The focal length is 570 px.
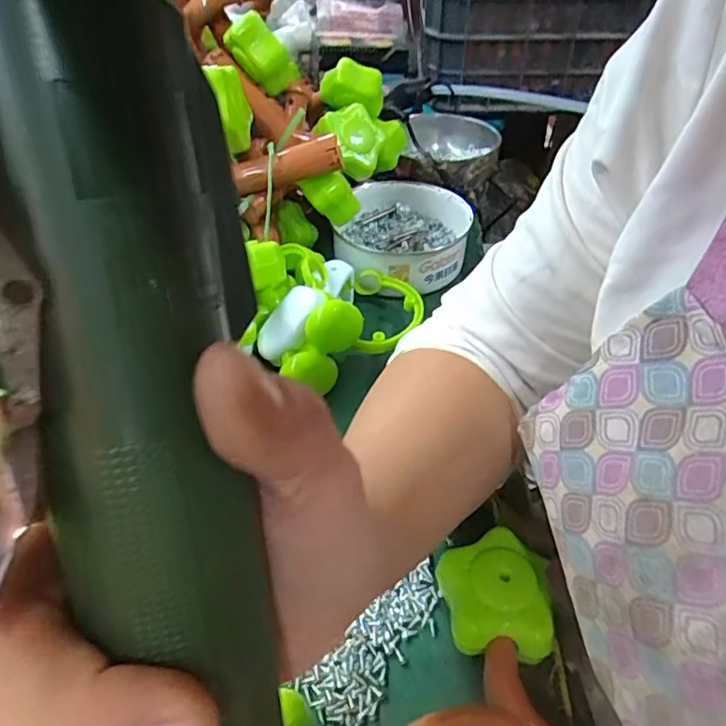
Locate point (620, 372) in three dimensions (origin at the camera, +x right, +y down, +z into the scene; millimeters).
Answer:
(104, 4, 231)

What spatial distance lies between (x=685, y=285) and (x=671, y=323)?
15 mm

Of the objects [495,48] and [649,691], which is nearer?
[649,691]

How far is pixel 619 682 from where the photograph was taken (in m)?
0.225

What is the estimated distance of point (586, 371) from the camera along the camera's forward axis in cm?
24.5

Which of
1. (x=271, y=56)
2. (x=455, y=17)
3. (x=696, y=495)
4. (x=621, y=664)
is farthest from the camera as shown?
(x=455, y=17)

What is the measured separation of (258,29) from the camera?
0.506 metres

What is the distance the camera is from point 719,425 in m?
0.199

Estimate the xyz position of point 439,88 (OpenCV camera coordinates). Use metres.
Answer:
(0.096, -0.347, 0.719)

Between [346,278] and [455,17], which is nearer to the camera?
[346,278]

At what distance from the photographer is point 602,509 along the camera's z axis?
8.92 inches

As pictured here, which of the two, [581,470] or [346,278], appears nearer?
[581,470]

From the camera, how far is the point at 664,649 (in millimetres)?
200

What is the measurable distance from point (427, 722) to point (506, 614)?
6.6 cm

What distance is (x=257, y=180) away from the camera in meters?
0.497

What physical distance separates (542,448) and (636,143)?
0.135 meters

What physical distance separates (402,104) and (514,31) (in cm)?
15.4

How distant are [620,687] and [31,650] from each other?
0.215 m

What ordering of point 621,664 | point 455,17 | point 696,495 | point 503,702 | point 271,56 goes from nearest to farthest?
1. point 696,495
2. point 621,664
3. point 503,702
4. point 271,56
5. point 455,17

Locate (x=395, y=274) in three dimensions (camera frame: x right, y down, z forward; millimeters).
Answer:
(31, -84, 540)

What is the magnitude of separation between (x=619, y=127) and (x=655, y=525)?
6.12 inches

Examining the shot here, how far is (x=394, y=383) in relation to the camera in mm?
304

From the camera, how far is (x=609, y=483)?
226 millimetres
